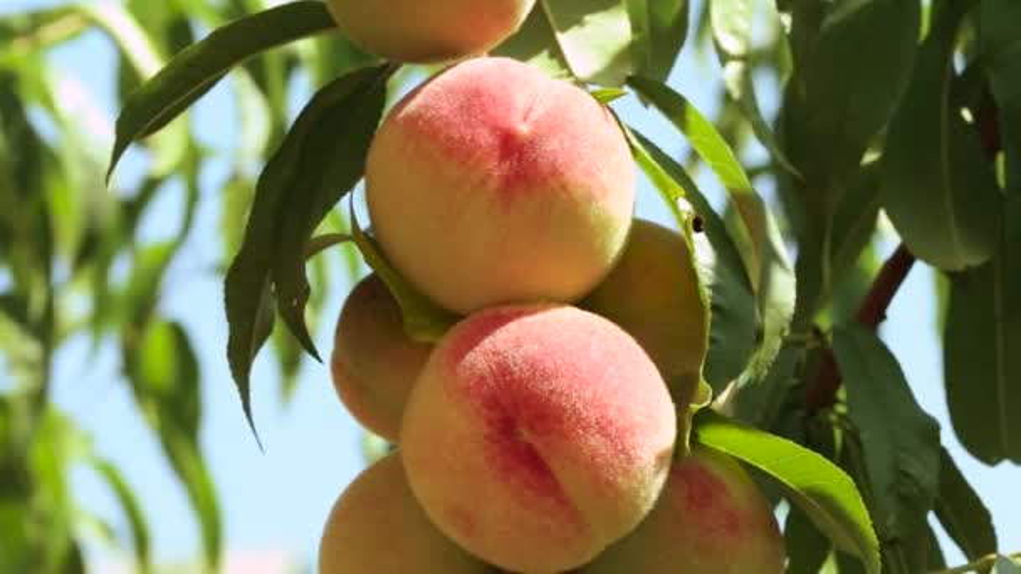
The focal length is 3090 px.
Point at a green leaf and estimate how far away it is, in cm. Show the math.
Position in the image: (296, 219)
Endpoints: (249, 423), (356, 71)
Size in pixels = sqrt((356 - 249)^2 + (423 - 71)^2) = 368 px
Physical size: about 9.9 cm
Depth = focal length * physical size / size in pixels = 3090 * 9.9 / 368 = 83.1 cm
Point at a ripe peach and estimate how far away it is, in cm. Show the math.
Position in the image: (501, 188)
Endpoints: (366, 168), (632, 205)
Size in pixels = sqrt((632 - 366)^2 + (205 - 168)^2) = 269 px
Physical size: about 6.5 cm
Depth = focal length * physical size / size in pixels = 3090 * 6.5 / 269 = 74.7 cm
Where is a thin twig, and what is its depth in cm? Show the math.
Position in the image: (865, 318)
Endpoints: (808, 410), (907, 250)
Size in pixels = sqrt((907 - 808)^2 + (410 - 250)^2) = 188 px
Physical size: about 5.9 cm
Depth = focal length * physical size / size in pixels = 3090 * 5.9 / 188 = 97.0 cm
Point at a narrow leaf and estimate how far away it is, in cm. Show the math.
Position in the image: (749, 229)
Endpoints: (655, 81), (786, 329)
Size in pixels = sqrt((786 - 655)^2 + (329 - 81)^2) = 280 px
Physical size: about 7.5 cm
Depth = focal length * physical size / size in pixels = 3090 * 7.5 / 280 = 82.8 cm
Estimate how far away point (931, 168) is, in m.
0.96
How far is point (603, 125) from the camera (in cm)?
76.6
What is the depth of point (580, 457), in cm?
71.7
